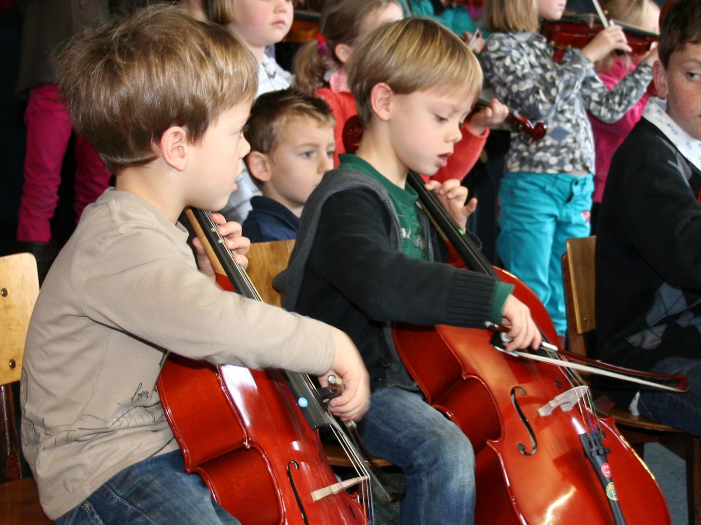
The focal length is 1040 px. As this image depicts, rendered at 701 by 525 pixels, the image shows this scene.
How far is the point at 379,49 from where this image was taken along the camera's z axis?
1859 millimetres

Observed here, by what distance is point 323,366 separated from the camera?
1306 millimetres

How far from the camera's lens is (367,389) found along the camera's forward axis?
4.52 ft

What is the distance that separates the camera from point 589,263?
2.16 metres

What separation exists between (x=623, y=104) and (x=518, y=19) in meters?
0.48

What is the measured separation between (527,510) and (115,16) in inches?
36.6

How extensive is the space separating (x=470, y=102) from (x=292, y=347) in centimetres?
78

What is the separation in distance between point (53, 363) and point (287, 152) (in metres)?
1.18

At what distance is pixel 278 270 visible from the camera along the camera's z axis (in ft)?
6.80

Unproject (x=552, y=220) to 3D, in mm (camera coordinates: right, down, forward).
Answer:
(662, -138, 3378)

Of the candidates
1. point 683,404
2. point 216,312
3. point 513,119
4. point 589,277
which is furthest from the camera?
point 513,119

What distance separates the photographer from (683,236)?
5.80 feet

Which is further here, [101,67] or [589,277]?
[589,277]

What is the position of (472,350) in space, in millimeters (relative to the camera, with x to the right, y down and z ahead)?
(190, 136, 1612)

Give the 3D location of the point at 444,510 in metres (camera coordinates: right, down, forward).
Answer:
(0.14, 0.37, 1.55)

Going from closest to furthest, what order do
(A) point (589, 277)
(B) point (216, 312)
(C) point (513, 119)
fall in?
(B) point (216, 312)
(A) point (589, 277)
(C) point (513, 119)

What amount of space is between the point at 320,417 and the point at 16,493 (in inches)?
20.1

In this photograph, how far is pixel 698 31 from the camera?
2.02 metres

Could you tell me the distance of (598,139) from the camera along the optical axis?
3988 mm

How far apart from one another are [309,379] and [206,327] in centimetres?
25

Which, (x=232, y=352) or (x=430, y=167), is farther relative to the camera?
(x=430, y=167)

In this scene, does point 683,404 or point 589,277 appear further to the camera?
point 589,277

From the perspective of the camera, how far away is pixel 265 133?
8.10ft
